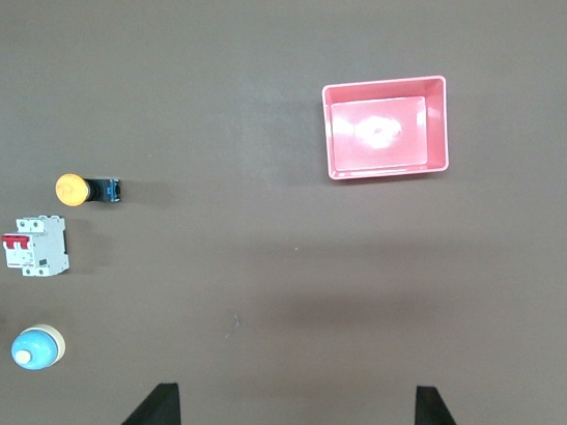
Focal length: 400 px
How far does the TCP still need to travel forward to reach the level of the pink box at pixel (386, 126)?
roughly 39.4 centimetres
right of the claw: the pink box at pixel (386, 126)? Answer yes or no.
yes
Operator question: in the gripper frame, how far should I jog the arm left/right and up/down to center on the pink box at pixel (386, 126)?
right 9.2 centimetres / up 18.0 centimetres
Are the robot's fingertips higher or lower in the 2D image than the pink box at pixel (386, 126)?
lower
